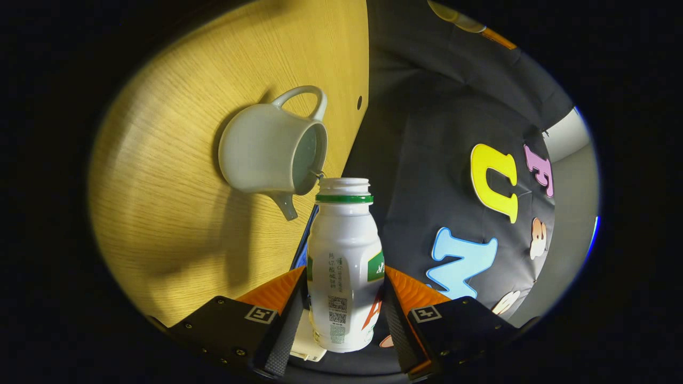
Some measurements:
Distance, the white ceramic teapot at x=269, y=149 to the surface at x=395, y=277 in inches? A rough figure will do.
5 inches.
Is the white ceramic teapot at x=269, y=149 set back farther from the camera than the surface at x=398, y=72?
No.
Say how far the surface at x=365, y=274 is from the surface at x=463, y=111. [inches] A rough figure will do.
42 inches.
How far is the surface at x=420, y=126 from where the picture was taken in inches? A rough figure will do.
26 inches.
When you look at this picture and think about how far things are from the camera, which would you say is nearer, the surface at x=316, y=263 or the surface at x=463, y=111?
The surface at x=316, y=263.
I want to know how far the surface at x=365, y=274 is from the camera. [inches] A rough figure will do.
4 inches.
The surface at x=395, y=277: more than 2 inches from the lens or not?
Yes.
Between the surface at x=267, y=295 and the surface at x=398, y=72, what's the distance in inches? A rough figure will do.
51 inches.
